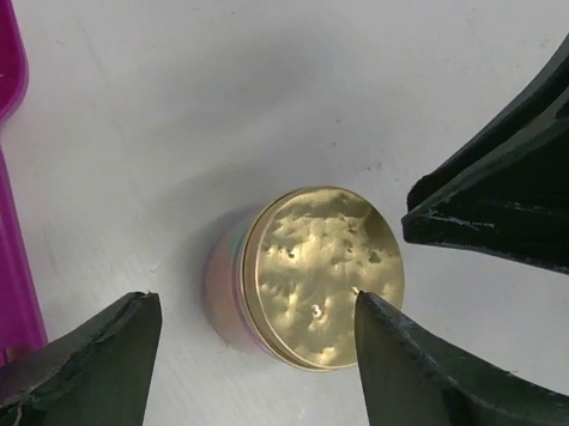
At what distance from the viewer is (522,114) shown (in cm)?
20.3

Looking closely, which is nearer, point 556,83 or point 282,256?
point 556,83

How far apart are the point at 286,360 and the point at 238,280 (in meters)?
0.041

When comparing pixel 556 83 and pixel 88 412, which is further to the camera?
pixel 556 83

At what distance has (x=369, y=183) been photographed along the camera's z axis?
34.5cm

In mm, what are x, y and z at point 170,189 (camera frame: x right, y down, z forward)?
(-63, -12, 283)

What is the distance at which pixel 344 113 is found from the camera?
13.72 inches

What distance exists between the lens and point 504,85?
427 millimetres

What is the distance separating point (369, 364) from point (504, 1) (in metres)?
0.423

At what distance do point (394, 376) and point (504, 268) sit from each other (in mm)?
316

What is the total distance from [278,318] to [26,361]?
0.138 meters

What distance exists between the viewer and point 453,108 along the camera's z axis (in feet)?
1.297

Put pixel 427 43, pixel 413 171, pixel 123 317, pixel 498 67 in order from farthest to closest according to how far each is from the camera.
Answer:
pixel 498 67 > pixel 427 43 > pixel 413 171 > pixel 123 317

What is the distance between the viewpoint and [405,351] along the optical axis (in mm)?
97

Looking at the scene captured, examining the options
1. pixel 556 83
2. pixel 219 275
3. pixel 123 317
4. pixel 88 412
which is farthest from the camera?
pixel 219 275

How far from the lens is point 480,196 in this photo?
202 mm

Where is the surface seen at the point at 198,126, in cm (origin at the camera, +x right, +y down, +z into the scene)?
(-5.0, -4.9, 29.9)

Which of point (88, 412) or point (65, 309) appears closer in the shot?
point (88, 412)

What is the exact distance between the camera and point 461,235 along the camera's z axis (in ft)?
0.699

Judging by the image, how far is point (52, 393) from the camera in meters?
0.075

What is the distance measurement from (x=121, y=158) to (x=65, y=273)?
0.220 ft

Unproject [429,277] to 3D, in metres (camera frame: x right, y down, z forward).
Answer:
(0.097, 0.043, 0.352)

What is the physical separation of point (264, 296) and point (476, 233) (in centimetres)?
9.0
